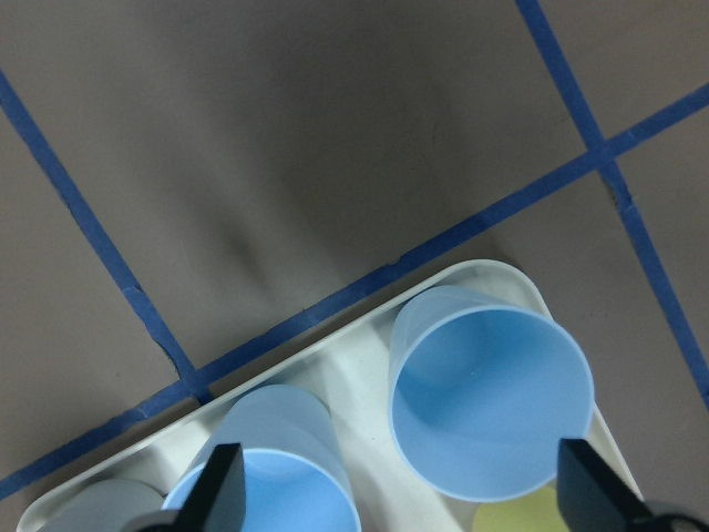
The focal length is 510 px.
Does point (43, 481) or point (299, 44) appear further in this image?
point (43, 481)

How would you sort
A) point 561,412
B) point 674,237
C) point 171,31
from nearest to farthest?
point 561,412, point 171,31, point 674,237

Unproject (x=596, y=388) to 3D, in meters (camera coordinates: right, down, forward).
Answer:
(0.132, 0.066, 0.283)

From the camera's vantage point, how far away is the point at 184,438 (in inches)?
10.67

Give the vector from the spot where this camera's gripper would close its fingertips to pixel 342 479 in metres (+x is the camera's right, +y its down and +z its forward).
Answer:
(-0.018, 0.024, 0.038)

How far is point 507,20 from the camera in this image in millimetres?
248

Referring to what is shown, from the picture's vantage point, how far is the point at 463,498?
0.632 ft

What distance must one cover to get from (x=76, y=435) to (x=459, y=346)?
20.7 cm

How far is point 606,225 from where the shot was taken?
10.52 inches

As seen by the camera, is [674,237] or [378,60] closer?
[378,60]

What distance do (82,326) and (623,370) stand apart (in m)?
0.288

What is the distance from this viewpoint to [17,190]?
0.248 m

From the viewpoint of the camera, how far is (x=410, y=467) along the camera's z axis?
0.623 ft

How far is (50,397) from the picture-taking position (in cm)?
26.7

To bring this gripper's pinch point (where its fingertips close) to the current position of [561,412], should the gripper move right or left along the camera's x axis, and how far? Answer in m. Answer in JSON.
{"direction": "right", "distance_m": 0.069}

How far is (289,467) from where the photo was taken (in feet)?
0.879

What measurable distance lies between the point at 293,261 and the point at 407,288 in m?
0.061

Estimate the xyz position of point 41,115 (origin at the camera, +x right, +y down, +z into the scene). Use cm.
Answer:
(-15.0, -7.2, 24.3)

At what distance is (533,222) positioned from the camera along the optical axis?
0.265 m

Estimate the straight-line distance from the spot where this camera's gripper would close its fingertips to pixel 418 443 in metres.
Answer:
0.053

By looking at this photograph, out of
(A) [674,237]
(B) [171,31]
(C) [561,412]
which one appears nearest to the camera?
(C) [561,412]

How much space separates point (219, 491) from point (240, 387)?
0.474ft

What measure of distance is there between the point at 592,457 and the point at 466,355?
139 millimetres

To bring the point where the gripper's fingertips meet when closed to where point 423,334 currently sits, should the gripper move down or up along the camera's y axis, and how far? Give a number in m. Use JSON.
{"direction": "up", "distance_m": 0.034}

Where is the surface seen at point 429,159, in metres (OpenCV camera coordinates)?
(0.036, -0.054, 0.257)

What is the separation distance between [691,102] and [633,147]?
0.120 feet
